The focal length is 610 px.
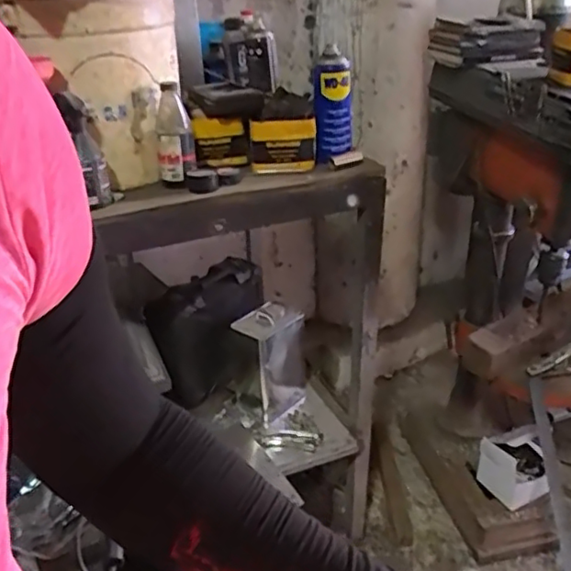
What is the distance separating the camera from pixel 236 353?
4.662 feet

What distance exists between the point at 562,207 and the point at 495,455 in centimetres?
71.4

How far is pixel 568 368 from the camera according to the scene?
4.550 ft

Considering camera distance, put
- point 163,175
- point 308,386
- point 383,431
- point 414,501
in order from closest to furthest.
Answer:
point 163,175 < point 308,386 < point 414,501 < point 383,431

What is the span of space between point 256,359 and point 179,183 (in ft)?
1.687

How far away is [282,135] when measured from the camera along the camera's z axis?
1.084 metres

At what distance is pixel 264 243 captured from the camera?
2.401 metres

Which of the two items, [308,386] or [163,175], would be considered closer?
[163,175]

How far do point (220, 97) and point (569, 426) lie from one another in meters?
1.653

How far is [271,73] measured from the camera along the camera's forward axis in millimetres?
1310

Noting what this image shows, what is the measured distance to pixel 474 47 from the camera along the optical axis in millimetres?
1362

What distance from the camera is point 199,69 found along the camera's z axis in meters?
1.329

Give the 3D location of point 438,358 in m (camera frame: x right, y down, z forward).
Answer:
(0.599, 0.286, 2.391)

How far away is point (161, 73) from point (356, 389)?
0.850 m

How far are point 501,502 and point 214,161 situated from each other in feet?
3.857

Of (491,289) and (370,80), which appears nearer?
(491,289)

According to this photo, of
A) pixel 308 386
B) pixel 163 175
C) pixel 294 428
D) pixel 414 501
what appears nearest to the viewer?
pixel 163 175

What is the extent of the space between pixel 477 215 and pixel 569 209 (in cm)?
36.0

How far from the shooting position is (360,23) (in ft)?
6.048

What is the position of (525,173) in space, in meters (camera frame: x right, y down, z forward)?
(0.510, -0.237, 1.295)

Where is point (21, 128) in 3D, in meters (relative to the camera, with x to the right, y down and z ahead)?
(-0.105, -0.063, 0.243)

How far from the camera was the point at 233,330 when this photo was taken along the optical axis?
1406mm

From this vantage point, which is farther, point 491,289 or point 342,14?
point 342,14
